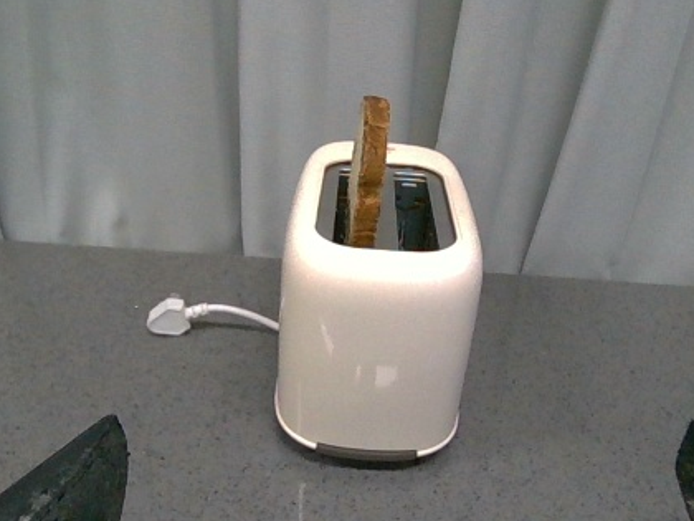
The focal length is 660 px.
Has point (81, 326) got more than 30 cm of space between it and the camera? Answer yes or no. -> Yes.
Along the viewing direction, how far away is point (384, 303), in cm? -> 40 cm.
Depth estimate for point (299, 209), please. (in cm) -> 46 cm.
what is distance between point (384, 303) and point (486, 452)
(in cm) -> 17 cm.
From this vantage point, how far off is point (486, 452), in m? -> 0.49 m.
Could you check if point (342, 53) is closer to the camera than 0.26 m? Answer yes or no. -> No.
